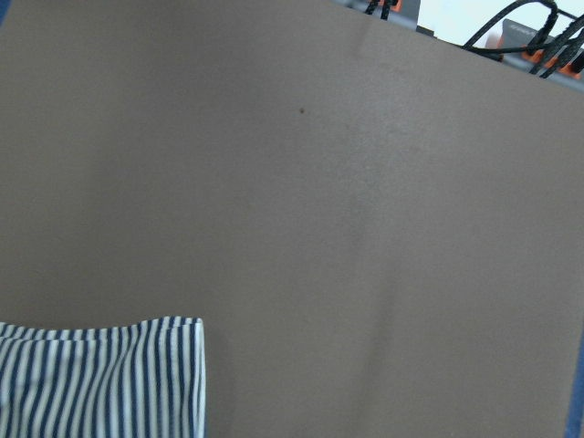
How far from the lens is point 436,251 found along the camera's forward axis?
261 millimetres

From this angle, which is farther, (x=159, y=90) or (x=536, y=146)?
(x=536, y=146)

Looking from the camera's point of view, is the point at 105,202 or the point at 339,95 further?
the point at 339,95

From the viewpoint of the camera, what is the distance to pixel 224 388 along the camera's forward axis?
0.767 ft

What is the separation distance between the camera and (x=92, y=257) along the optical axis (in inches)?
9.20

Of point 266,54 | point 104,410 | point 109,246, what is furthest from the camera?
point 266,54

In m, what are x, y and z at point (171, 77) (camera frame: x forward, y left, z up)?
(0.253, 0.073, 0.084)

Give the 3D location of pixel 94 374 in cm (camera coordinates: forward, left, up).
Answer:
(21.7, 10.2, -8.1)

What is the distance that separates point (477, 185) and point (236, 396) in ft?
0.639

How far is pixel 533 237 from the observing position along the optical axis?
271 millimetres

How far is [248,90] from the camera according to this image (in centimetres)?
25.9

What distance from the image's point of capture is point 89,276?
0.232 meters

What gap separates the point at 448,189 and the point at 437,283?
0.060 meters

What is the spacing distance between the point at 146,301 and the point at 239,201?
77 mm

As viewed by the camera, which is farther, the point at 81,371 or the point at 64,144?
the point at 64,144

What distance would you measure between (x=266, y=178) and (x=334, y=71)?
82 mm

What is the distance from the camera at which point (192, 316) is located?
0.777 ft

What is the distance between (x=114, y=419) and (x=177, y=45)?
211mm

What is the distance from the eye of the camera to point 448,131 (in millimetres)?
273

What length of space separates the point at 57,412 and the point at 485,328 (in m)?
0.243

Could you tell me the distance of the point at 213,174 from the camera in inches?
9.80

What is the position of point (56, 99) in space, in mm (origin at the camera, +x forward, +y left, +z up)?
(242, 136, 68)

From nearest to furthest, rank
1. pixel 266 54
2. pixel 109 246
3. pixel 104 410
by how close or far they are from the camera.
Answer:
pixel 104 410, pixel 109 246, pixel 266 54
